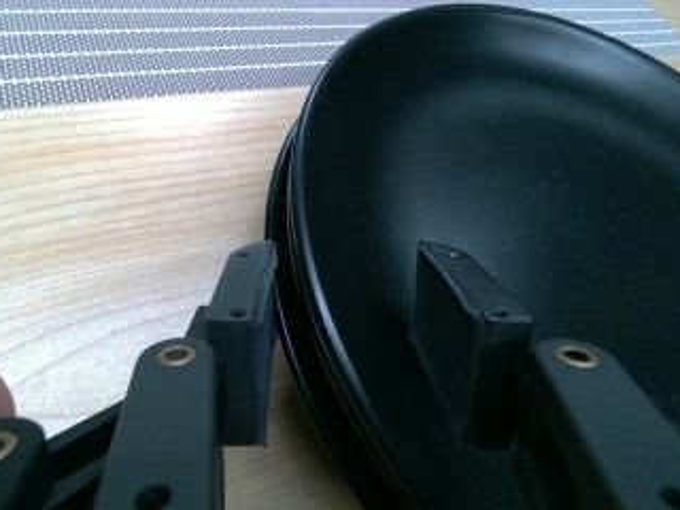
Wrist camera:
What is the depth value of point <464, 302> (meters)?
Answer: 0.078 m.
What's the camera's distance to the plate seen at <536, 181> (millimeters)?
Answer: 182 mm.
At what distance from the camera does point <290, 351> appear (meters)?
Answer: 0.090 m.
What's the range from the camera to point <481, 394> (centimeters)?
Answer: 7.6 cm.
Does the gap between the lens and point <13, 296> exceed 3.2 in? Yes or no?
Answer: Yes.
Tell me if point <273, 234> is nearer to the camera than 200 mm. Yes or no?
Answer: Yes.
